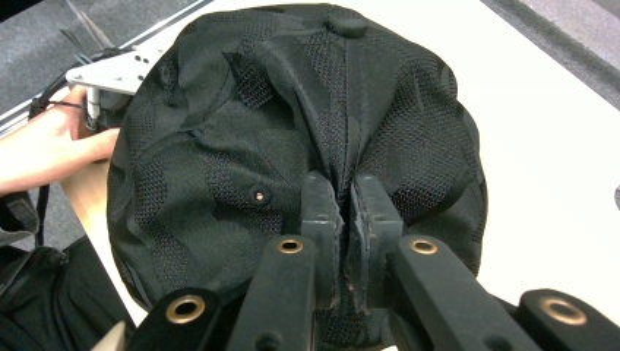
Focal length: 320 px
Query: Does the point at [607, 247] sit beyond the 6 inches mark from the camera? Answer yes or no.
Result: yes
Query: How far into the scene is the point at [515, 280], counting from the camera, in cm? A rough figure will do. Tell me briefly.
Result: The depth of the point at [515, 280] is 34 centimetres.
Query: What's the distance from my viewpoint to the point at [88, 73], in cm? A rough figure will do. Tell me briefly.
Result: Looking through the camera, the point at [88, 73] is about 24 centimetres away.
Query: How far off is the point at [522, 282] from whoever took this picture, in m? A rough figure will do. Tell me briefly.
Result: The point at [522, 282] has a depth from the camera of 0.34 metres.
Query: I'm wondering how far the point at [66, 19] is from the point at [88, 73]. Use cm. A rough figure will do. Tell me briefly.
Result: From the point at [88, 73] to the point at [66, 19] it is 133 centimetres.
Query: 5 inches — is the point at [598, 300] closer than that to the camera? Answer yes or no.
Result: no
